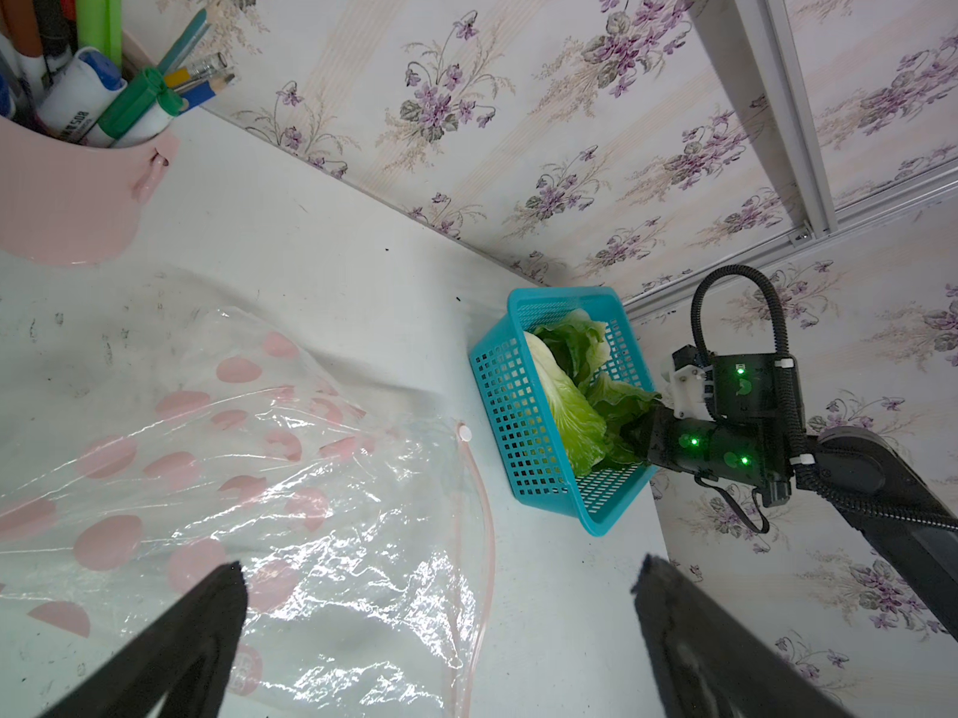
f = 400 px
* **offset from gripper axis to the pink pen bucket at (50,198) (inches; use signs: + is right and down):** [-8.2, -2.4]
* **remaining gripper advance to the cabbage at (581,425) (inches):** 13.1
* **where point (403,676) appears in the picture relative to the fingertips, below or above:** below
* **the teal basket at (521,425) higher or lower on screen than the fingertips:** higher
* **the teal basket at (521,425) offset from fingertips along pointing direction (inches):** 12.6
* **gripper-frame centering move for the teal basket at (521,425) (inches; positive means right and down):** [+3.5, +7.6]
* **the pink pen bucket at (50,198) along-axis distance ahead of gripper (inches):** 6.4
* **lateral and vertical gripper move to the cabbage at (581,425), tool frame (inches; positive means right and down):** [+6.5, +8.0]
